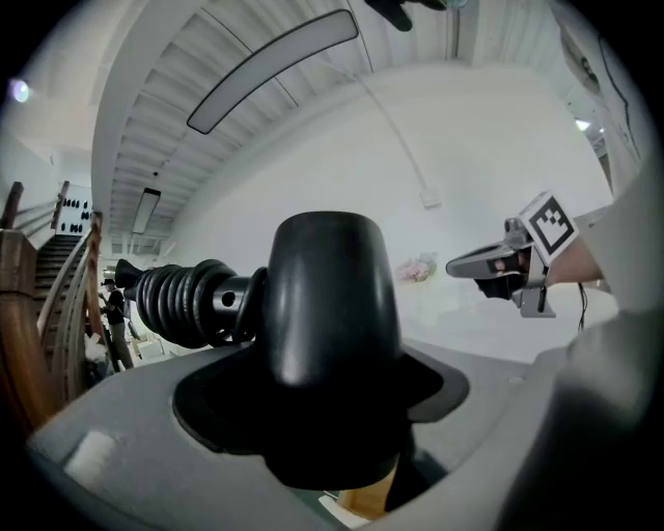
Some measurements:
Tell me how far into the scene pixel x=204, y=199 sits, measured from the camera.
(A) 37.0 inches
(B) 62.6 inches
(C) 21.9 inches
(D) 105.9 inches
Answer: B
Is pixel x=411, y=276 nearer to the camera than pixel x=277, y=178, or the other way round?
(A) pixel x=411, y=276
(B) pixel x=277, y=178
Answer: A
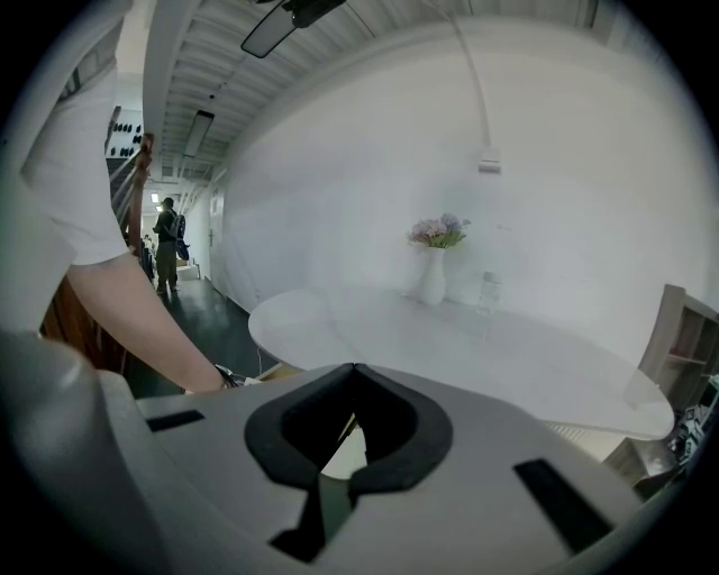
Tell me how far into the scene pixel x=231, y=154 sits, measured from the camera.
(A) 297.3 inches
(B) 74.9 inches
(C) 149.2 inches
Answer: B
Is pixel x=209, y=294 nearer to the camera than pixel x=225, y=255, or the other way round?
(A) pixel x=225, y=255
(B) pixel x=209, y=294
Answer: A
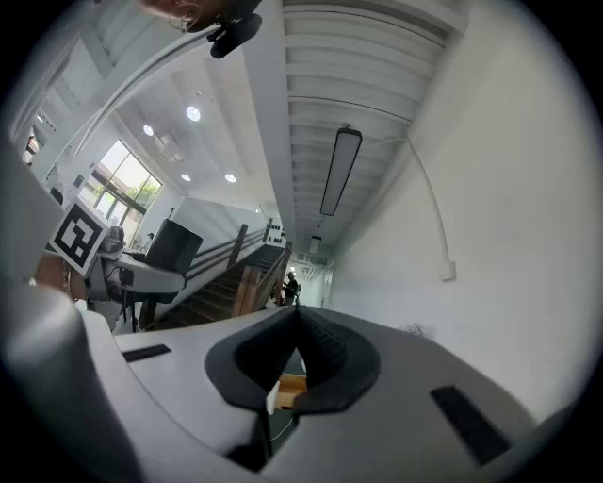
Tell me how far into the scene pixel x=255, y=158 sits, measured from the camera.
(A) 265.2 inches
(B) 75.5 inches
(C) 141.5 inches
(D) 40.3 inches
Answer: C
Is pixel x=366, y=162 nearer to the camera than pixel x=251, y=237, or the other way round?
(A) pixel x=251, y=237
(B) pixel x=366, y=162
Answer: B
